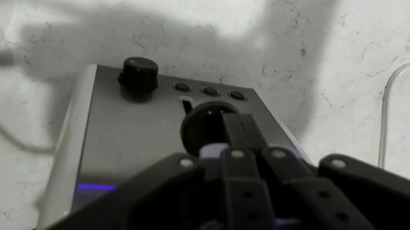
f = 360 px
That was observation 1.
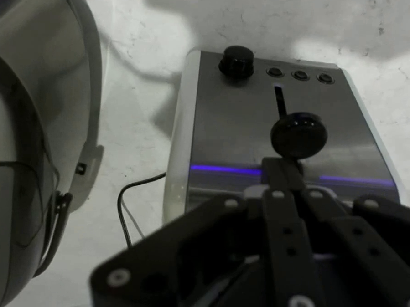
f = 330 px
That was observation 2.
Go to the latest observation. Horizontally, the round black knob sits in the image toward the right.
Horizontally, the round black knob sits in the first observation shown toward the left.
